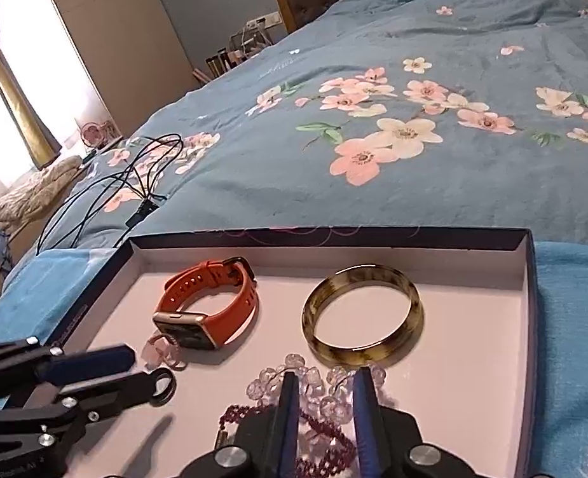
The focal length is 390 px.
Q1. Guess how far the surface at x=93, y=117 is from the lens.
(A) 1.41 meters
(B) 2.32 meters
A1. B

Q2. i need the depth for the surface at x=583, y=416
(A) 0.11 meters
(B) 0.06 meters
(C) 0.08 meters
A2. A

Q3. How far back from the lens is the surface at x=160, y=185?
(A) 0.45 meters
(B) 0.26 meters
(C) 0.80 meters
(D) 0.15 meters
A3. C

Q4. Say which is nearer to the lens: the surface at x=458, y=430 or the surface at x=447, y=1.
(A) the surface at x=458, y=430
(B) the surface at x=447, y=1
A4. A

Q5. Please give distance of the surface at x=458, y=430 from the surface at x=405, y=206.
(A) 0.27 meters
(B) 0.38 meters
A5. A

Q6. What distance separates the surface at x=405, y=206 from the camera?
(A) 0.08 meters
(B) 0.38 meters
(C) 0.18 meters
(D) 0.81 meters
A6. B

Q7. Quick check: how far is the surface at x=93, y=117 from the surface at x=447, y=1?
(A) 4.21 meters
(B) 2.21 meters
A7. B

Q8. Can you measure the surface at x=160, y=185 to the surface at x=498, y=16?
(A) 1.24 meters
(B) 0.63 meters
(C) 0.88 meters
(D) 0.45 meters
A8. A

